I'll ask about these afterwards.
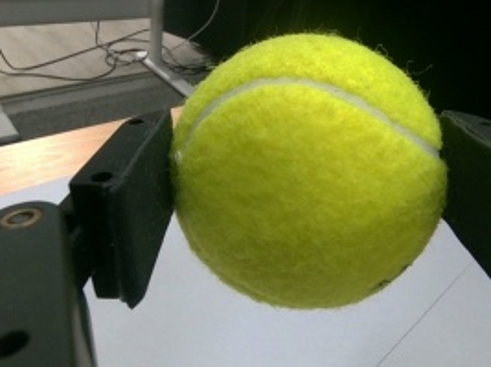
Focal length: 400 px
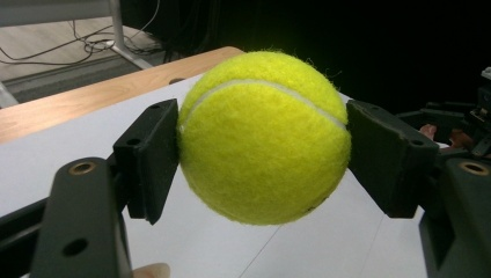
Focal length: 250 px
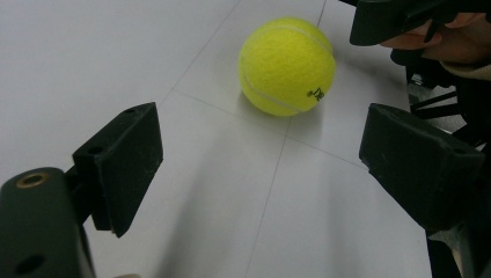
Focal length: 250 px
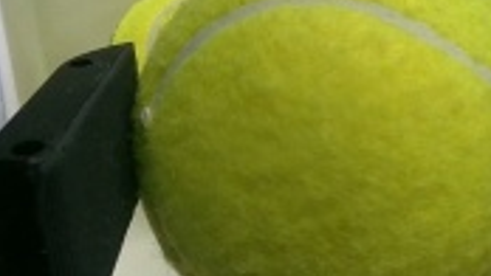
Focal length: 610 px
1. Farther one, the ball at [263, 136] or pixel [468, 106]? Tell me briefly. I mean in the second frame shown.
Probably pixel [468, 106].
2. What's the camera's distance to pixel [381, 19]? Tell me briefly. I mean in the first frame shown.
It's 4.3 ft away.
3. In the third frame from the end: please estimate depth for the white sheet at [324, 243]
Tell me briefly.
Close to 0.9 ft.
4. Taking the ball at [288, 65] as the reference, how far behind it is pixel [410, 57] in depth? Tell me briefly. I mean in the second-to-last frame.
My estimate is 0.3 ft.
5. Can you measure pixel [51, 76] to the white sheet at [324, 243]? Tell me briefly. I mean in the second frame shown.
It comes to 6.1 ft.
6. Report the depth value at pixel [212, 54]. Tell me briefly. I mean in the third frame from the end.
Roughly 2.1 ft.
